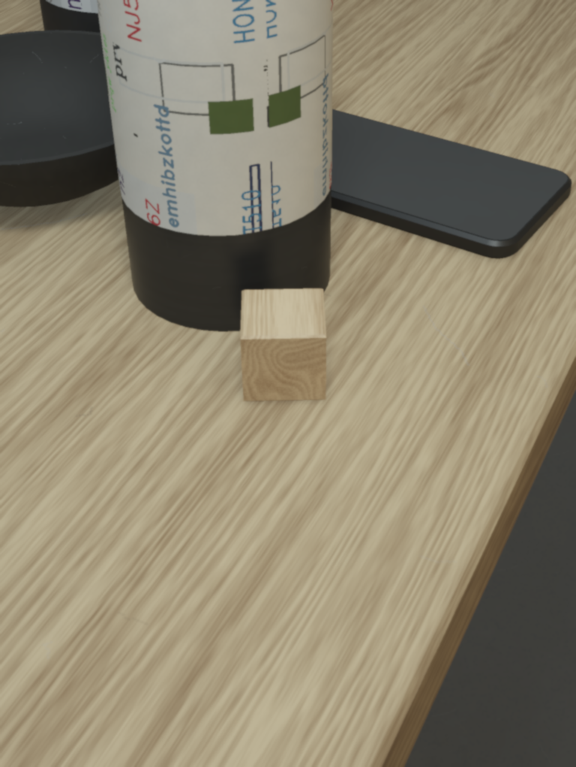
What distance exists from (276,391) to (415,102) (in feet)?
0.778

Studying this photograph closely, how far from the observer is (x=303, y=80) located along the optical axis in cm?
35.0

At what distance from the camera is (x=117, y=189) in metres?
0.479

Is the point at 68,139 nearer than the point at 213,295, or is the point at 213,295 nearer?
the point at 213,295

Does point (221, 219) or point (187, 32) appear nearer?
point (187, 32)

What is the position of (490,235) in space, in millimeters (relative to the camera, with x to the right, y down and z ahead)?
(78, -57, 429)

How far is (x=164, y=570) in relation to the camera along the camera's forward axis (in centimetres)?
31.0

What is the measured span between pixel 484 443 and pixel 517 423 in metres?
0.015

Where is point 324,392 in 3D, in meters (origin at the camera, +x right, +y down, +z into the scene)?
(0.012, 0.003, 0.363)

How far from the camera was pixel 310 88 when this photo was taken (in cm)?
35.5

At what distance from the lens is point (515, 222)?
1.431 feet

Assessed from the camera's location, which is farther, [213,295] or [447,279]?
[447,279]

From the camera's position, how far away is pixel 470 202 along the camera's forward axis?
449 mm

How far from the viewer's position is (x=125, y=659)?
0.939 feet

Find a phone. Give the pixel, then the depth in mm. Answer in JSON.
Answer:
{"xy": [440, 186], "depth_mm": 459}

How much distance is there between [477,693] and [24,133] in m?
1.008

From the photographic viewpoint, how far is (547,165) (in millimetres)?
490
